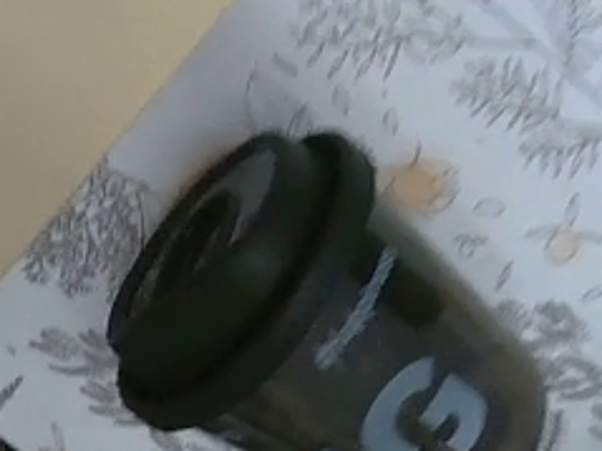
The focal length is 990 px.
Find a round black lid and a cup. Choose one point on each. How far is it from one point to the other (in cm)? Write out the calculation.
Round black lid: at (225, 291), depth ≈ 22.5 cm
Cup: at (285, 321), depth ≈ 22.1 cm
Offset across the image ≈ 1.5 cm
Depth offset = 22.5 − 22.1 = 0.4 cm
Total distance = √(offset across the image² + depth offset²) = √(1.5² + 0.4²) = 1.6 cm
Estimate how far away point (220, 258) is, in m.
0.228
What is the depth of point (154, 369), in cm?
24.5
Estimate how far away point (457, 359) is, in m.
0.246
